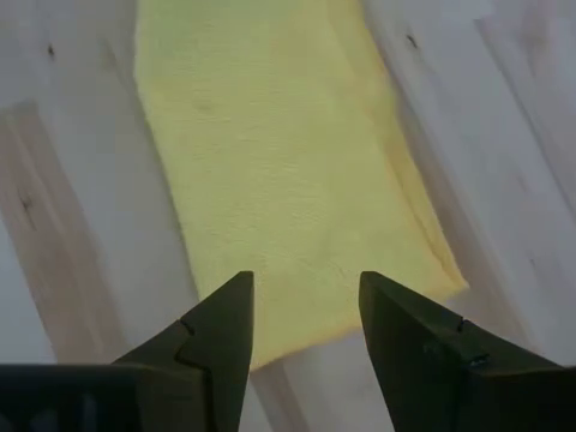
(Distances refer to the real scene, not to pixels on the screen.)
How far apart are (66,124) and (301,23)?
157mm

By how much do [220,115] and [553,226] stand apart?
224 mm

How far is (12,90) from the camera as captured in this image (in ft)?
0.703

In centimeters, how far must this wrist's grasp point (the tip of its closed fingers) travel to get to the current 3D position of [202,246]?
12.1

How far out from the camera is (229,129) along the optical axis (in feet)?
0.761

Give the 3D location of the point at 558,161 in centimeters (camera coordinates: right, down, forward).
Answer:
(18.0, -3.6, 26.6)

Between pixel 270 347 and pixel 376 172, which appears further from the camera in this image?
pixel 376 172

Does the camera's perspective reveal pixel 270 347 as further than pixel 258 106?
No

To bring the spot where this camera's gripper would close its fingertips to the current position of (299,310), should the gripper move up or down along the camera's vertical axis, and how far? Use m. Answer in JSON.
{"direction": "down", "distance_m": 0.034}

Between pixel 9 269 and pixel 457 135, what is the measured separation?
0.277m

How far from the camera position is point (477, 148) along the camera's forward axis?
25.8 cm

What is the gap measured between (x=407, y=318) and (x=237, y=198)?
161 mm

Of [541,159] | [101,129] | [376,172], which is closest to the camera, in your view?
[101,129]

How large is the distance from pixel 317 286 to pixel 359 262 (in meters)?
0.029

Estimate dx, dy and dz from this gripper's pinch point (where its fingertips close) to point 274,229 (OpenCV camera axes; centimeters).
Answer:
(-1.4, -1.1, 11.6)

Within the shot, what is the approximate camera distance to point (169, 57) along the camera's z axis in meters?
0.233

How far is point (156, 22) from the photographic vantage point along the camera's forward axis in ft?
0.772

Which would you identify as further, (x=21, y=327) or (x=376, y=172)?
(x=376, y=172)

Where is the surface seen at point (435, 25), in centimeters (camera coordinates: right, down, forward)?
(9.9, -12.9, 26.8)

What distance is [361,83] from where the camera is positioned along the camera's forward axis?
252mm

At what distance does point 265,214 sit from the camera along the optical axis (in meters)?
0.226

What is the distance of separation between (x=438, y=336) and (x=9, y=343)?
0.217m

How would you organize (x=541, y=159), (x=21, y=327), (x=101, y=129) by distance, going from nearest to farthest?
(x=21, y=327)
(x=101, y=129)
(x=541, y=159)

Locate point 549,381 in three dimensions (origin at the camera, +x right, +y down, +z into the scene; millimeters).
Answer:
(29, 18, 44)

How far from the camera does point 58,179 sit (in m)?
0.211

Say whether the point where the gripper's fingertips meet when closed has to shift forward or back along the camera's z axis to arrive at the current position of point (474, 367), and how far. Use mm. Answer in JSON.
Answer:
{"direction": "back", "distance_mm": 51}

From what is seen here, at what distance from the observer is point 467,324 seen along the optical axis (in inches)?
2.88
